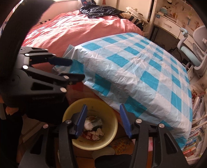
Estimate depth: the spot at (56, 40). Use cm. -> 23.8
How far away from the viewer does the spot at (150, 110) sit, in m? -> 0.156
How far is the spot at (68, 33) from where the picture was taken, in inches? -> 10.4
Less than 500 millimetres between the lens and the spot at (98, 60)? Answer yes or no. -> yes
